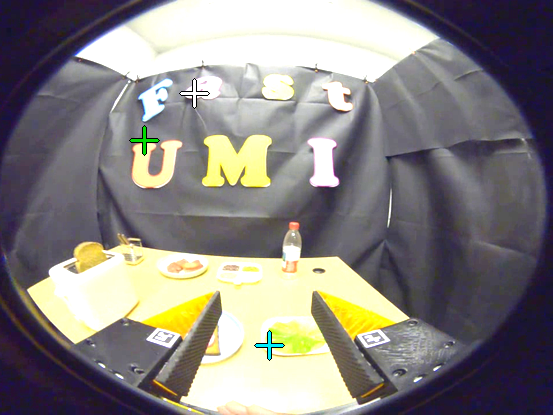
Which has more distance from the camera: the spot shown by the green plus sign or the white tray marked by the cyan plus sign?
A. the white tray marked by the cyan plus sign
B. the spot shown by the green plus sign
B.
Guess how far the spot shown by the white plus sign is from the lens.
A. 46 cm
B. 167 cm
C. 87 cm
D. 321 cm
C.
